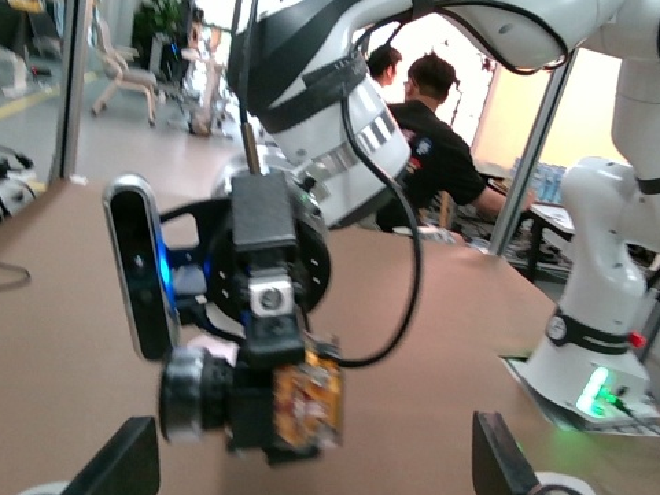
Operator: does the camera sit more than 13 inches from the spot at pixel column 24, row 321
Robot: Yep
Operator: does the camera sit more than 20 inches from the spot at pixel column 125, row 340
Robot: Yep
Operator: does the camera sit more than 70 inches from the spot at pixel column 85, row 281
Robot: Nope
Operator: does the camera sit more than 40 inches from the spot at pixel column 371, row 87
Robot: Nope
Operator: does the camera sit more than 57 inches from the spot at pixel column 36, row 447
Robot: Nope
Operator: does the camera sit more than 10 inches from the spot at pixel column 129, row 243
Robot: Yep
